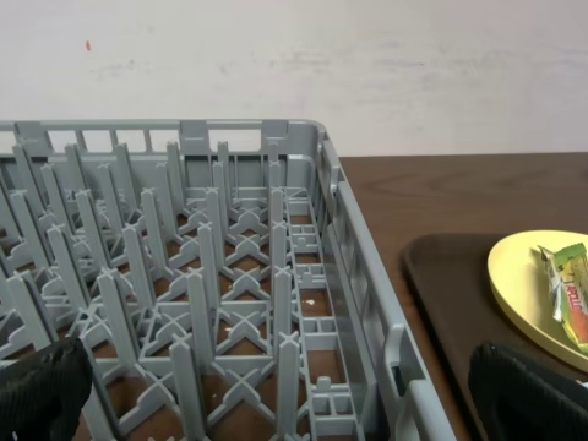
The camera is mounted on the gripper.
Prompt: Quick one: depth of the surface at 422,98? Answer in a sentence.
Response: I'd estimate 59.5cm.

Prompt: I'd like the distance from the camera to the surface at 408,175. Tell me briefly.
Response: Roughly 57.4cm from the viewpoint.

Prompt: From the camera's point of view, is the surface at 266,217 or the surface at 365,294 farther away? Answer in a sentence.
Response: The surface at 266,217 is deeper.

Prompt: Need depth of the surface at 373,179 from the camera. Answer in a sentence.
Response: That's 56.4cm.

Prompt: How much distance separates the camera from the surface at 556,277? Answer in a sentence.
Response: It's 34.7cm away.

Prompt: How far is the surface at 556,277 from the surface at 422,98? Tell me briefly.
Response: Roughly 33.9cm in a straight line.

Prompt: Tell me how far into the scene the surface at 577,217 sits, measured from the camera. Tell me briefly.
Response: Roughly 48.9cm.

